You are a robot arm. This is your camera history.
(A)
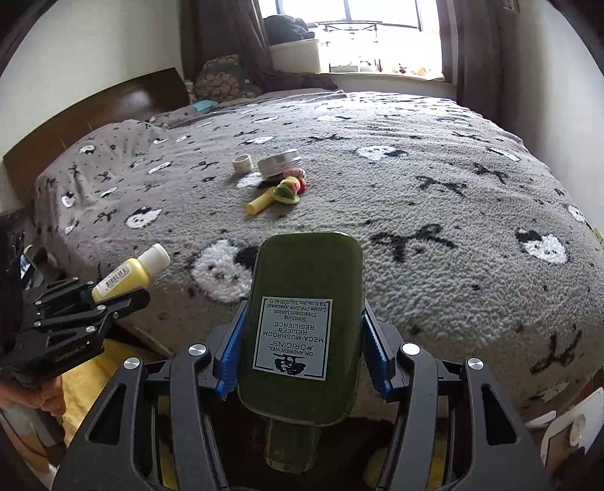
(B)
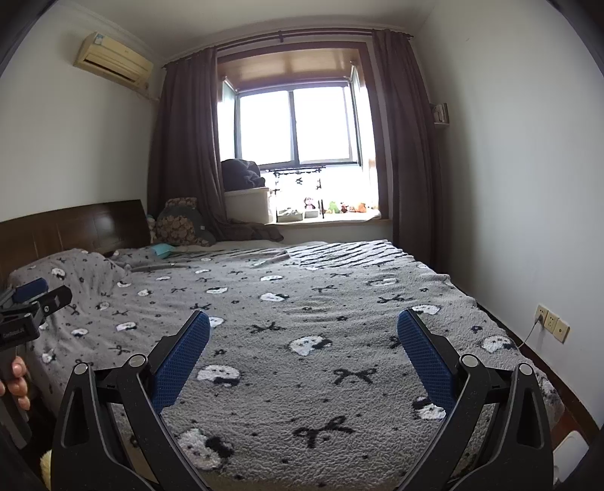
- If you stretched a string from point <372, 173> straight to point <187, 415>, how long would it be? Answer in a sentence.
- The vector from point <372, 173> to point <187, 415> has a length of 214.6 cm.
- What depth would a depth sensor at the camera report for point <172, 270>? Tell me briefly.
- From the lens, point <172, 270> is about 114.8 cm away.
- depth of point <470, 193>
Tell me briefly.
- The camera sees point <470, 193> at a depth of 130.0 cm.
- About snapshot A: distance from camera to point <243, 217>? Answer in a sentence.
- Relative to the camera, point <243, 217> sits at a depth of 28.3 cm.
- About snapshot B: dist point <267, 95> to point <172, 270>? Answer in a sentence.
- The direct distance between point <267, 95> and point <172, 270> works out to 231.9 cm.
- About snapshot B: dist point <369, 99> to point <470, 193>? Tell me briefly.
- The straight-line distance between point <369, 99> and point <470, 193> is 113.6 cm.
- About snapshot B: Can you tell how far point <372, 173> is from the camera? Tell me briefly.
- The depth of point <372, 173> is 199.9 cm.
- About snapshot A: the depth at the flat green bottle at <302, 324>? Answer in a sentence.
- Seen from the camera, the flat green bottle at <302, 324> lies at a depth of 8.5 cm.
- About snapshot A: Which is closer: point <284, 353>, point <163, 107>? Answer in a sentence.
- Comparing point <284, 353> with point <163, 107>, the nearer to the camera is point <284, 353>.
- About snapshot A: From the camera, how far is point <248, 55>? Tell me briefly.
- The depth of point <248, 55> is 127.6 cm.
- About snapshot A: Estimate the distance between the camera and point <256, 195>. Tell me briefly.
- The camera sees point <256, 195> at a depth of 32.5 cm.
